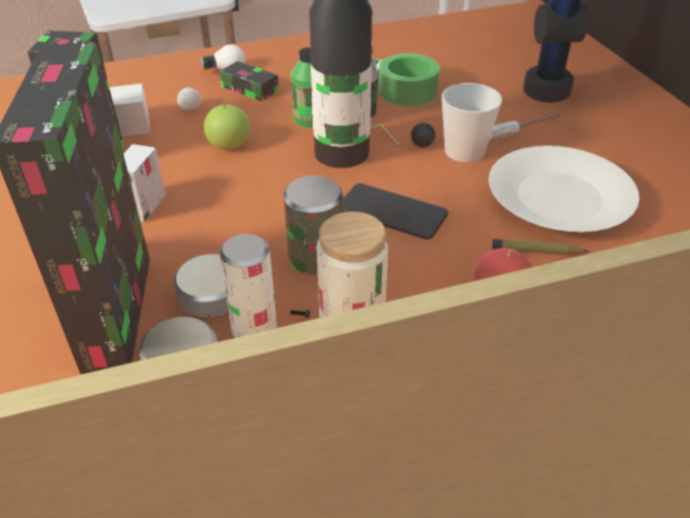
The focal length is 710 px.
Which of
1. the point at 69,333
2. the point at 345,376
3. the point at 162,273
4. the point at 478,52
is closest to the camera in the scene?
the point at 345,376

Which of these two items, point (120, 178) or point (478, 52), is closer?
point (120, 178)

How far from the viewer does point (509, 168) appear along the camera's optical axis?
1.072m

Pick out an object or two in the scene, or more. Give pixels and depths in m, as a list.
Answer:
- bulb (223, 58): 1.308 m
- ball (189, 99): 1.205 m
- can (201, 287): 0.850 m
- phone (395, 210): 1.006 m

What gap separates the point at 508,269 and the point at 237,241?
0.316 meters

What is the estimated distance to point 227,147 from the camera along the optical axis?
111.7cm

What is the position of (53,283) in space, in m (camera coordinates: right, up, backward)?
(-0.290, -0.024, -0.702)

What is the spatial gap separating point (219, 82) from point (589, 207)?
70.2 cm

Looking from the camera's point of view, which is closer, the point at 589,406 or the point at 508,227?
the point at 589,406

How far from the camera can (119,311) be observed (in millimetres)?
766

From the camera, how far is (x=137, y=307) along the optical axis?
84.8 cm

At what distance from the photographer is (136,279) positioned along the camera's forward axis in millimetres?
852

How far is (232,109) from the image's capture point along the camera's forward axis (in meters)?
1.108

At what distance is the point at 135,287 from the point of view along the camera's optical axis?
2.770 ft

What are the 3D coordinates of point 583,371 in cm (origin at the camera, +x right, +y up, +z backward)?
(21.7, -10.2, -64.6)

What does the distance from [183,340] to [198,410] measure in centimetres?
28.6

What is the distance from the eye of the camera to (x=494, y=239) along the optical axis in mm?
947

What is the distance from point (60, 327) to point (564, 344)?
1.915 feet
